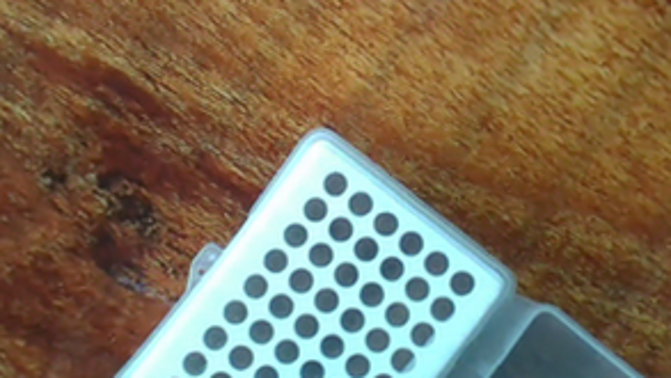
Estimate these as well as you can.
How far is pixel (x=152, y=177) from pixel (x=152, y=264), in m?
0.033 metres
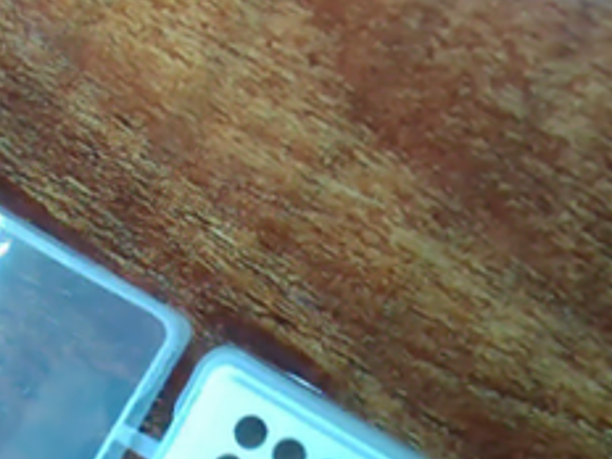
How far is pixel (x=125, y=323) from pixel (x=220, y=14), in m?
0.091 metres
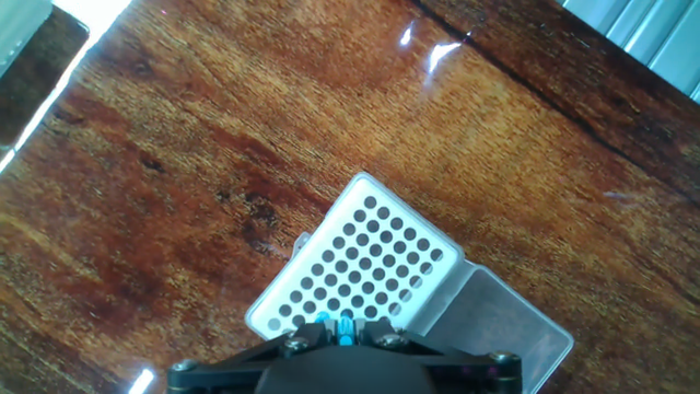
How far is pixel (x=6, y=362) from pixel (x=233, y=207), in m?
0.197 metres
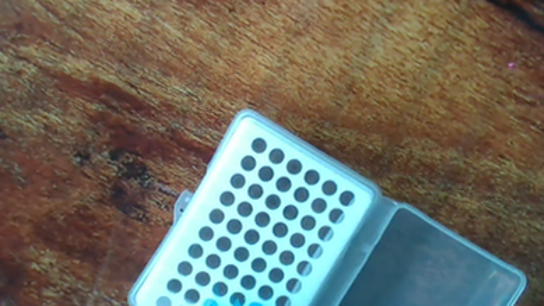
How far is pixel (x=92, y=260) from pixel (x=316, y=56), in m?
0.180 metres
